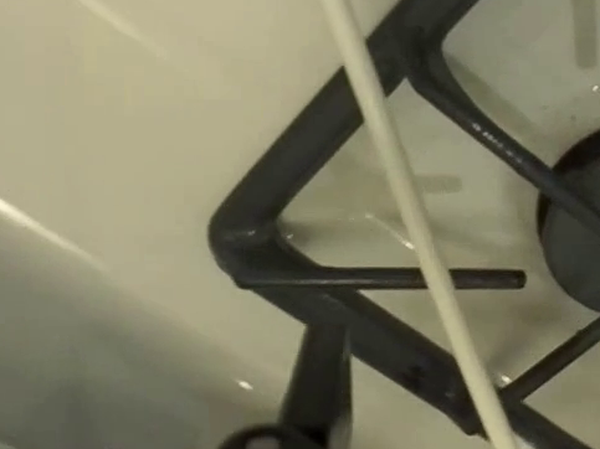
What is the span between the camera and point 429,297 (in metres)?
0.37

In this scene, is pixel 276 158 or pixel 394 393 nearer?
pixel 276 158

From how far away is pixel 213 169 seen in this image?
0.34 meters

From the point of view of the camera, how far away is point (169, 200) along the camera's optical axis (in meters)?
0.34

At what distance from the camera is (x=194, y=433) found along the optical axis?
384 millimetres

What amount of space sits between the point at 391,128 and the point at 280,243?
12.0 cm

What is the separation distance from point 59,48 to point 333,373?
0.22 metres

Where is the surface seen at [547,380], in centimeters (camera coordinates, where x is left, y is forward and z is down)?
(-9.7, 34.8, 6.1)

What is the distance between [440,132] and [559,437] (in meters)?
0.15

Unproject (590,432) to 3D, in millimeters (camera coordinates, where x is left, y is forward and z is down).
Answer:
(-130, 395, 94)

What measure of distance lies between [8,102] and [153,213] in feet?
0.20

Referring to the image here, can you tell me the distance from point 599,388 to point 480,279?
0.10 m

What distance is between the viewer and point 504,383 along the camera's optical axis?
14.99 inches

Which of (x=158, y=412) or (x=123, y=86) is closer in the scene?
(x=123, y=86)

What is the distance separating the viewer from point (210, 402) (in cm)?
38.8

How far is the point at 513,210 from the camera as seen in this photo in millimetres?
347

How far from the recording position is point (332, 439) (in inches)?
5.00

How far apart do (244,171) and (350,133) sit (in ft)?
0.14

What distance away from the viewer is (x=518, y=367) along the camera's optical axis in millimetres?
377

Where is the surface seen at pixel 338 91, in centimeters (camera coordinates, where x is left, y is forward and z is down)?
(-1.3, 30.9, -4.5)
